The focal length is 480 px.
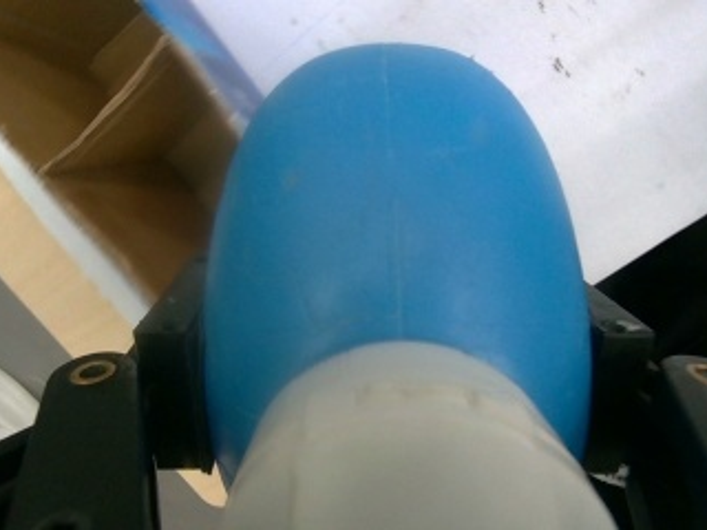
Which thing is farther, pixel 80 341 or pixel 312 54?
pixel 80 341

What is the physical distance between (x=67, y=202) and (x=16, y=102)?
73 mm

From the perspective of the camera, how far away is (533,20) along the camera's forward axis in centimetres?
35.7

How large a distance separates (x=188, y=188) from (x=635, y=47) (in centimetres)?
35.5

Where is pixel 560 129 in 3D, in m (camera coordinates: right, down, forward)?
(0.157, -0.104, 0.376)

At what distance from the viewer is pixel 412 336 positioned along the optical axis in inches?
2.59

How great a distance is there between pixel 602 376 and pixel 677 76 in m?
0.38

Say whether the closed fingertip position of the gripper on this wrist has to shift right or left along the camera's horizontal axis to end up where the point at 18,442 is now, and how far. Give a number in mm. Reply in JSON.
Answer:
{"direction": "left", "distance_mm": 51}

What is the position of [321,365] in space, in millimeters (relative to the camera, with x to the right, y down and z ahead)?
(-4, 14, 64)

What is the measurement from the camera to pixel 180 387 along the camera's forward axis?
0.08 meters

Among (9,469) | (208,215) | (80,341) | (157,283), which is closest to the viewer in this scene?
(9,469)

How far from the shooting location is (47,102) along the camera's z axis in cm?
28.1

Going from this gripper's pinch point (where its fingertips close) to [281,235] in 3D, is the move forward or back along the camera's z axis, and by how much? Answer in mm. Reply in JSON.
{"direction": "back", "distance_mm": 42}

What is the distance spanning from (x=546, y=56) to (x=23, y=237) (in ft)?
1.55

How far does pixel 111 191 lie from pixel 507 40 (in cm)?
29.7

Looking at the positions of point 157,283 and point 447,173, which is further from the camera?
point 157,283

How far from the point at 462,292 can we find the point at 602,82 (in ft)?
1.22

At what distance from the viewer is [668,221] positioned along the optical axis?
39.1 cm

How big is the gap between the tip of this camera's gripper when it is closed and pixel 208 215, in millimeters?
309

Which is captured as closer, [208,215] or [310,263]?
[310,263]

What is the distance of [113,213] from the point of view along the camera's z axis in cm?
26.7

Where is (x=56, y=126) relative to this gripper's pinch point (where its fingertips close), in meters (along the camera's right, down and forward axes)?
(-0.179, -0.090, 0.159)

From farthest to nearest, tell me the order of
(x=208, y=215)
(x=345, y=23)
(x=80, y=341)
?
1. (x=80, y=341)
2. (x=208, y=215)
3. (x=345, y=23)

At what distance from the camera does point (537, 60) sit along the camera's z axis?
1.194ft

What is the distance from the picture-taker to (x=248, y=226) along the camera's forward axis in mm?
74

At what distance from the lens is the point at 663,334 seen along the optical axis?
504 mm

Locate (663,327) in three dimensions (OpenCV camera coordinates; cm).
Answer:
(31.5, 6.4, 50.6)
